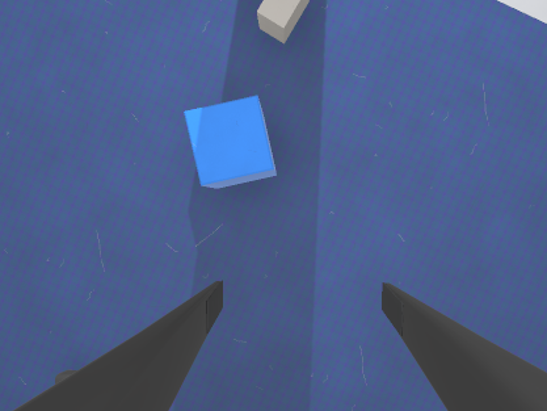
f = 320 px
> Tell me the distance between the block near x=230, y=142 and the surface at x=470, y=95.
0.215 meters
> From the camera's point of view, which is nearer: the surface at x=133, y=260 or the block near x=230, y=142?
The block near x=230, y=142
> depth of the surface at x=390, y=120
0.279 meters
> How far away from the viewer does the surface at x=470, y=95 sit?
0.275 meters
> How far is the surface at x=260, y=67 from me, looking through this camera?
0.285 meters
